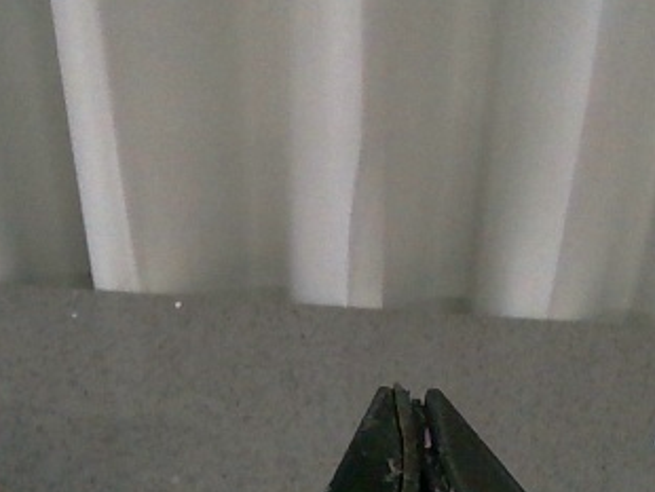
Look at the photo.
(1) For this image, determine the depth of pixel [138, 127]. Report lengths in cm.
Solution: roughly 56.3 cm
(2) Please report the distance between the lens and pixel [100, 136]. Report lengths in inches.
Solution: roughly 22.0 in
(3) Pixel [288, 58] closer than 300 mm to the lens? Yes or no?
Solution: no
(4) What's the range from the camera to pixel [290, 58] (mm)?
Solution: roughly 557 mm
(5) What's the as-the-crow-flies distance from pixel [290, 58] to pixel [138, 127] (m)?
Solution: roughly 0.112 m
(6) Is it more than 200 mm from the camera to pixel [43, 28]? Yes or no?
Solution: yes
